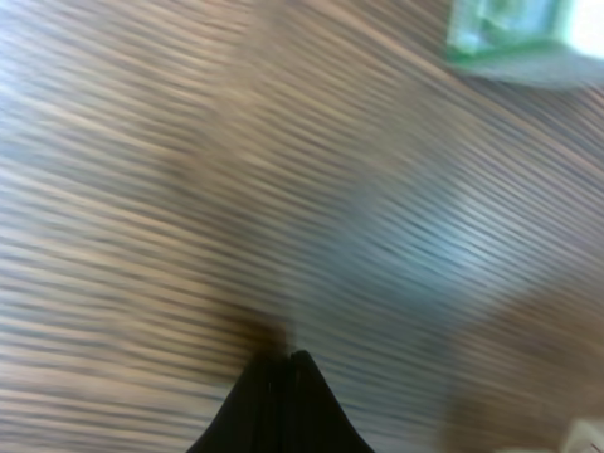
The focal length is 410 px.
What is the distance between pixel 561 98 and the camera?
4.42 inches

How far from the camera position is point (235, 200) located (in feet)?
0.289

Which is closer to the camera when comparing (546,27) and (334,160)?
(546,27)

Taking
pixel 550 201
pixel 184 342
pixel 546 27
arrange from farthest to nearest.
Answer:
1. pixel 550 201
2. pixel 184 342
3. pixel 546 27

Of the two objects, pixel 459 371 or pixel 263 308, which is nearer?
pixel 263 308

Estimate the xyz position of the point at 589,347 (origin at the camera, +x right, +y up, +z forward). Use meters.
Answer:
(0.098, -0.042, 0.142)

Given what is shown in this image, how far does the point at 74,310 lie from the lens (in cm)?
8.2

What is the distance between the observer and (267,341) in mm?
99

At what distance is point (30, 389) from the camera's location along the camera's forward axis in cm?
8.2

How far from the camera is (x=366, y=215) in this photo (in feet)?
0.328

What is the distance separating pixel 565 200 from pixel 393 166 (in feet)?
0.197

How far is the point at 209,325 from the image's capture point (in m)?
0.093

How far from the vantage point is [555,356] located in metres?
0.137

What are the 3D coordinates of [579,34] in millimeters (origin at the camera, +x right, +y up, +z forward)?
(47, 33, 71)

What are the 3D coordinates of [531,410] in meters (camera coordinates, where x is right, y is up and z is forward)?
(0.078, -0.062, 0.140)

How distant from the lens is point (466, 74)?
0.100m

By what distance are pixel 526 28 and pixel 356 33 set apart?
0.033 m

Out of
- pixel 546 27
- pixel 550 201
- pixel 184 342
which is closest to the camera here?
pixel 546 27

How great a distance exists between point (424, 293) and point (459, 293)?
1.2 cm

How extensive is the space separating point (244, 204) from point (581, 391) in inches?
5.54

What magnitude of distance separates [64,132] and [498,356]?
132mm

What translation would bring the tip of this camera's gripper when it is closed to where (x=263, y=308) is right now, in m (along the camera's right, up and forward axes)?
(-0.004, 0.014, 0.001)

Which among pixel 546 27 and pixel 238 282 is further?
pixel 238 282

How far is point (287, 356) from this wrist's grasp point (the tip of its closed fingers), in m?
0.007

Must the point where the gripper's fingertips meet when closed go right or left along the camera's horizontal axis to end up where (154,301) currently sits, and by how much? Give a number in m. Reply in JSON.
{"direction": "left", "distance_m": 0.027}

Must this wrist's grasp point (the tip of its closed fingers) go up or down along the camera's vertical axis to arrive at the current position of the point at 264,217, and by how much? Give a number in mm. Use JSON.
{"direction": "up", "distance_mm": 36}

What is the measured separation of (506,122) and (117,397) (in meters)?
0.116
